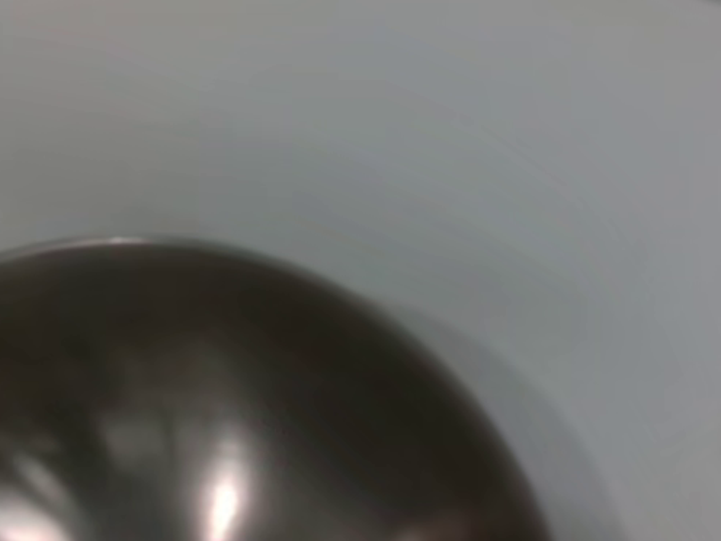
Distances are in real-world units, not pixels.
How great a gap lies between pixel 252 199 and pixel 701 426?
0.183 m

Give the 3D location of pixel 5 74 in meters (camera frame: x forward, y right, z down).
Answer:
(0.375, -0.147, -0.081)

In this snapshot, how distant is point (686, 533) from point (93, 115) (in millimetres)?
272

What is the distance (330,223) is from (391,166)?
0.116ft

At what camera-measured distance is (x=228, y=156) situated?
13.90 inches

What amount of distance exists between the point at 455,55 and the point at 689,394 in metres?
0.169

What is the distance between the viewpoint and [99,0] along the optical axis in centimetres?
39.0

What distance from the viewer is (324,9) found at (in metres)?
0.386

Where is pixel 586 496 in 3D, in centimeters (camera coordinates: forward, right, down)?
(28.5, 7.4, 7.4)

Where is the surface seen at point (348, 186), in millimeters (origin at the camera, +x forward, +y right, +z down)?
(345, -5, -33)

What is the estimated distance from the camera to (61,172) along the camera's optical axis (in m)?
0.352

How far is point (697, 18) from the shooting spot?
0.372 m

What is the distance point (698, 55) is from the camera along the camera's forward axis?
0.364 meters

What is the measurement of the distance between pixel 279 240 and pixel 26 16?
15.8cm

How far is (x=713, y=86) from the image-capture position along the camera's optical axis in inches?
14.06

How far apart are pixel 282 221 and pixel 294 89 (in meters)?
0.064

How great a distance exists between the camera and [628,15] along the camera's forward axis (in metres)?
0.375

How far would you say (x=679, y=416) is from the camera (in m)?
0.296
